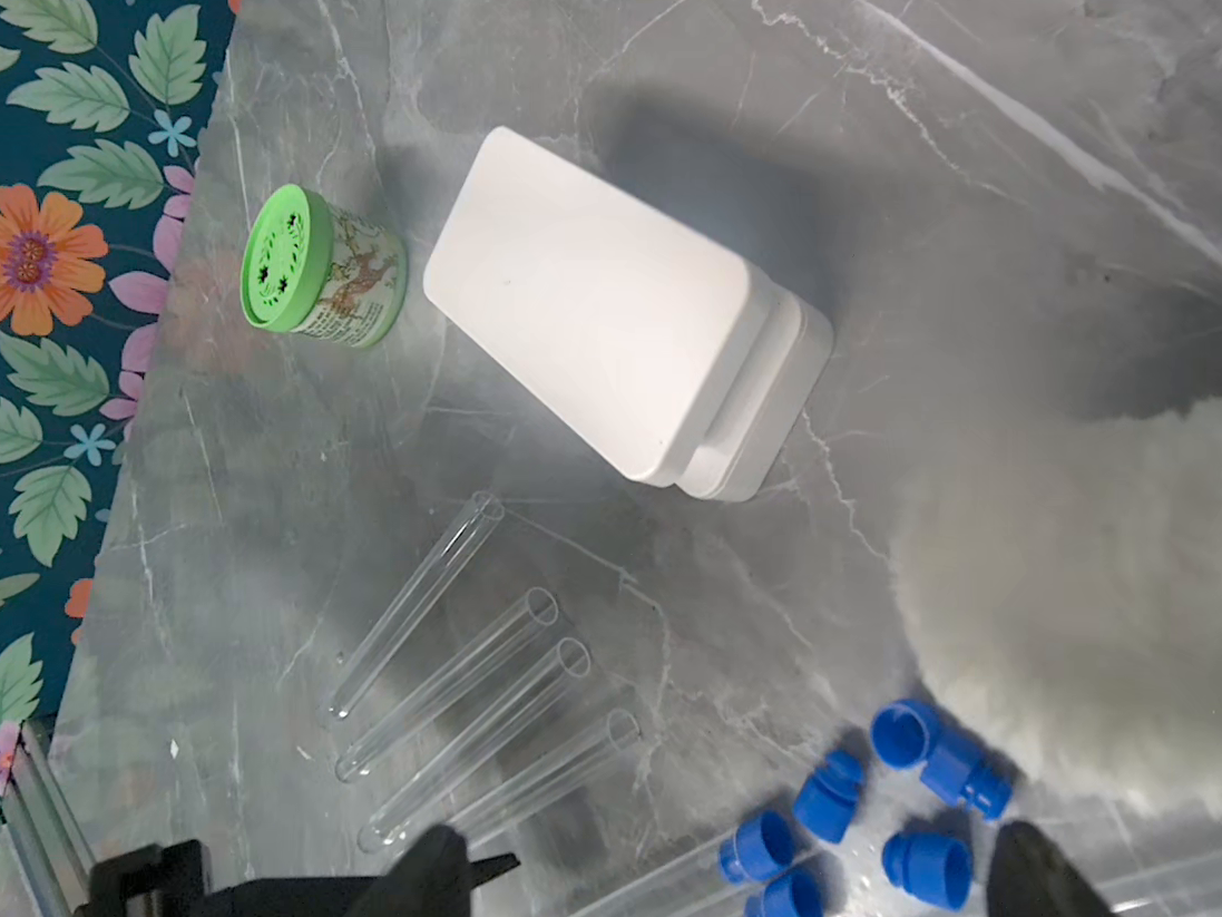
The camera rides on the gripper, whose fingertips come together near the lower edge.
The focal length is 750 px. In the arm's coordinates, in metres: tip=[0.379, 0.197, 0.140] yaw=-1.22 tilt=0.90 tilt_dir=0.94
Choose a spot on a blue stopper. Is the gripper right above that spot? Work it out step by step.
Blue stopper: at (823, 810)
Spot straight below the gripper: (980, 760)
Offset right in the image ≈ -0.043 m
Offset up in the image ≈ -0.015 m
Image right, in the arm's axes = (cos(yaw), sin(yaw)) = (cos(-1.22), sin(-1.22)) = (0.344, -0.939)
Image up, in the arm's axes = (-sin(yaw), cos(yaw)) = (0.939, 0.344)
Move = offset right × image right + offset up × image up = -0.043 × (0.344, -0.939) + (-0.015) × (0.939, 0.344) = (-0.029, 0.035) m
New position = tip + move = (0.379, 0.197) + (-0.029, 0.035) = (0.350, 0.232) m
Length of the move = √((-0.029)² + 0.035²) = 0.045 m
Lined up (within 0.02 m)? 0.045 ≥ 0.02, so no
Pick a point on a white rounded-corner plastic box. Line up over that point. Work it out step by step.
White rounded-corner plastic box: at (623, 313)
Spot straight below the gripper: (980, 760)
Offset right in the image ≈ -0.079 m
Offset up in the image ≈ 0.113 m
Image right, in the arm's axes = (cos(yaw), sin(yaw)) = (cos(-1.22), sin(-1.22)) = (0.344, -0.939)
Image up, in the arm's axes = (-sin(yaw), cos(yaw)) = (0.939, 0.344)
Move = offset right × image right + offset up × image up = -0.079 × (0.344, -0.939) + 0.113 × (0.939, 0.344) = (0.079, 0.113) m
New position = tip + move = (0.379, 0.197) + (0.079, 0.113) = (0.458, 0.310) m
Length of the move = √(0.079² + 0.113²) = 0.138 m
Lined up before the move (within 0.02 m)? 0.138 ≥ 0.02, so no
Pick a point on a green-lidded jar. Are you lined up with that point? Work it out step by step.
Green-lidded jar: at (319, 263)
Spot straight below the gripper: (980, 760)
Offset right in the image ≈ -0.276 m
Offset up in the image ≈ 0.186 m
Image right, in the arm's axes = (cos(yaw), sin(yaw)) = (cos(-1.22), sin(-1.22)) = (0.344, -0.939)
Image up, in the arm's axes = (-sin(yaw), cos(yaw)) = (0.939, 0.344)
Move = offset right × image right + offset up × image up = -0.276 × (0.344, -0.939) + 0.186 × (0.939, 0.344) = (0.080, 0.323) m
New position = tip + move = (0.379, 0.197) + (0.080, 0.323) = (0.459, 0.520) m
Length of the move = √(0.080² + 0.323²) = 0.333 m
Lined up (within 0.02 m)? 0.333 ≥ 0.02, so no
